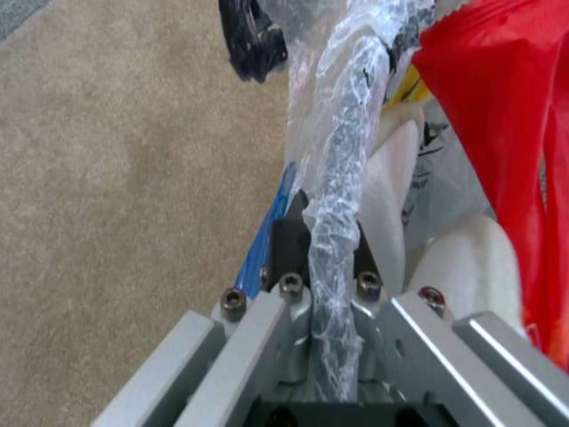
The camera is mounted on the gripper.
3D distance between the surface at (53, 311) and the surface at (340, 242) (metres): 0.352
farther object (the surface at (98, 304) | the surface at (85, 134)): surface at (85, 134)
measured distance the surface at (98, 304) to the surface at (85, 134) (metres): 0.187
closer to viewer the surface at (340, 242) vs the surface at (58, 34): surface at (340, 242)
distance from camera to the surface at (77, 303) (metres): 0.321
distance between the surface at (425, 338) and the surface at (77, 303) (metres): 0.368
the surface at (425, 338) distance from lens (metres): 0.071
